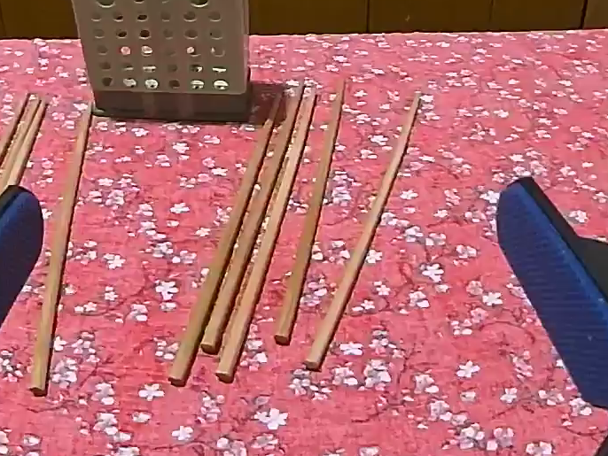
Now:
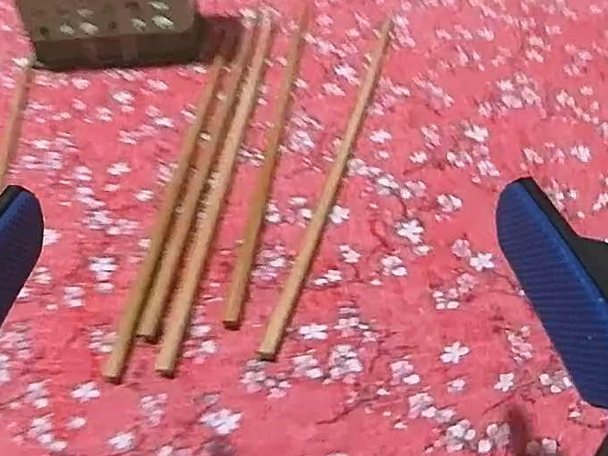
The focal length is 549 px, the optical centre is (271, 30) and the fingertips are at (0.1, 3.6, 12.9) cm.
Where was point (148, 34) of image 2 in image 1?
[205, 94]
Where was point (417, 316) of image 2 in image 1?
[437, 340]
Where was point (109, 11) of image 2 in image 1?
[172, 71]
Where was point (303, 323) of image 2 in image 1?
[342, 341]
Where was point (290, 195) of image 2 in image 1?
[331, 239]
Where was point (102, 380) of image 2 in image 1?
[166, 382]
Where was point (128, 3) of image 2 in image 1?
[191, 65]
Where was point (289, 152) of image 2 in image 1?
[330, 204]
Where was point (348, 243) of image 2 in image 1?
[380, 280]
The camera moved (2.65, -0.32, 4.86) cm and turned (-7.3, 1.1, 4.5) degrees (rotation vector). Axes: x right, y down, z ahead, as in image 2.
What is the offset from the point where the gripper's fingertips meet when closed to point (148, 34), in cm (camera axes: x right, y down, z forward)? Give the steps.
Same point in image 1: (205, 94)
Lens distortion: small
Without the rotation = (205, 94) rotated by (7.3, -1.1, -4.5) degrees = (197, 29)
Parallax in x = 197 - 148 = 49 px
Pixels from centre = 197 - 271 = -74 px
Depth = (focal length * move right - pixels from centre * move ahead) / parallax = (549 * 2.65 - (-74) * 4.86) / 49 = (1454.85 - (-359.64)) / 49 = 1814.49 / 49 = 37.0 cm
Right of the camera = (x - centre x) * depth / focal length = (148 - 271) * 37.0 / 549 = -8.3 cm
Down from the camera = (y - centre y) * depth / focal length = (34 - 30) * 37.0 / 549 = 0.3 cm
From the fingertips = (right, down, depth) - fingertips = (-8.3, 0.3, 37.0) - (0.1, 3.6, 12.9) = (-8.4, -3.3, 24.1) cm
Is that point where the fingertips would close? no
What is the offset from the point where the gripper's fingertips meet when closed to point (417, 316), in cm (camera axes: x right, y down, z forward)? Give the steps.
Same point in image 1: (437, 340)
Lens distortion: too large to triangulate
Depth ≈ 19.6 cm
Right of the camera ≈ 5.9 cm
Down from the camera ≈ 11.7 cm
From the fingertips = (right, down, depth) - fingertips = (5.9, 11.7, 19.6) - (0.1, 3.6, 12.9) = (5.8, 8.1, 6.7) cm
Is that point where the fingertips would close? no
